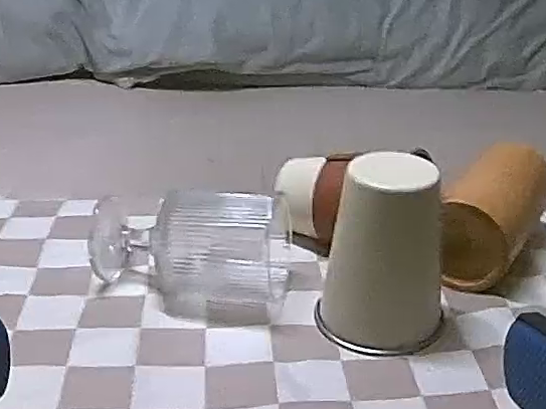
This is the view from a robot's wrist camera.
<question>If the image were mistakenly rotated 180 degrees, which side of centre would the tan cylindrical cup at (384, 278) land on, right or left?</question>
<answer>Left</answer>
<question>Suppose the image is cut in two down the middle and only the left piece is saved. Is the tan cylindrical cup in the saved piece?</question>
<answer>No</answer>
